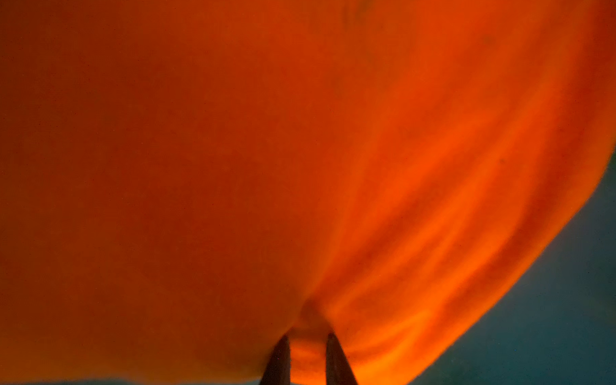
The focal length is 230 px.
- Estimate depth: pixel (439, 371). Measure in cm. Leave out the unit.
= 14.7
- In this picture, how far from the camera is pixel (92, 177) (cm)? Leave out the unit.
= 6.6
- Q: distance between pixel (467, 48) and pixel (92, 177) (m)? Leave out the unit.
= 0.114
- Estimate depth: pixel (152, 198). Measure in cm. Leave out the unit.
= 7.1
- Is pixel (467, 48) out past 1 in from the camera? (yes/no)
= Yes
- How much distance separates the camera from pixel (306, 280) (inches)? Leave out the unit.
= 3.5
